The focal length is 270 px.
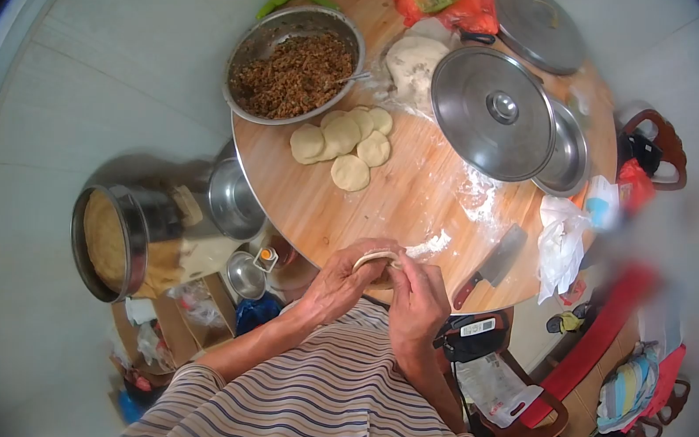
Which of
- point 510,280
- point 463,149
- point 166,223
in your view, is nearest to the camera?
point 463,149

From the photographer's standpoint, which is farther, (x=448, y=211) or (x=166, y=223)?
(x=166, y=223)

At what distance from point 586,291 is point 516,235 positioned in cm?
125.9

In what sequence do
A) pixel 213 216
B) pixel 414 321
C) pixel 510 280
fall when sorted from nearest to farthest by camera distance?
pixel 414 321, pixel 510 280, pixel 213 216

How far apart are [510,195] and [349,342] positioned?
1.880ft

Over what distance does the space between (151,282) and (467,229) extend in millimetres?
968

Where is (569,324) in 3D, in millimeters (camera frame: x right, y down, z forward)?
(1452, 678, 1241)

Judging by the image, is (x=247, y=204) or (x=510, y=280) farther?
(x=247, y=204)

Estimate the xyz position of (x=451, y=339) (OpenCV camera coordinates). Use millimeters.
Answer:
(402, 473, 935)

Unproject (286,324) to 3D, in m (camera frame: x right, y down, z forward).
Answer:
(-0.078, 0.129, 0.308)

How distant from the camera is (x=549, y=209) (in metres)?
0.607

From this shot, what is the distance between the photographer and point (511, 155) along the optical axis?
559 millimetres

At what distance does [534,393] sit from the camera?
0.647 metres

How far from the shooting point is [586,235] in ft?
2.048

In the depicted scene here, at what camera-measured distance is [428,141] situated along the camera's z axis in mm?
664

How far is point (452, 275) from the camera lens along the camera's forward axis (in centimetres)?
65.1

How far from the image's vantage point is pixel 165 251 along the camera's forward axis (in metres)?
0.746

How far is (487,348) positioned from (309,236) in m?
0.857

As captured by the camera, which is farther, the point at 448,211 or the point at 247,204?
the point at 247,204

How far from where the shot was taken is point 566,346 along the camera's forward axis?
1.207m

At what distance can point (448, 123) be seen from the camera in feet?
1.873

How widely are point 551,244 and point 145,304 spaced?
5.958 ft

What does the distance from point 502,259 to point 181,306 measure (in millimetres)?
1618
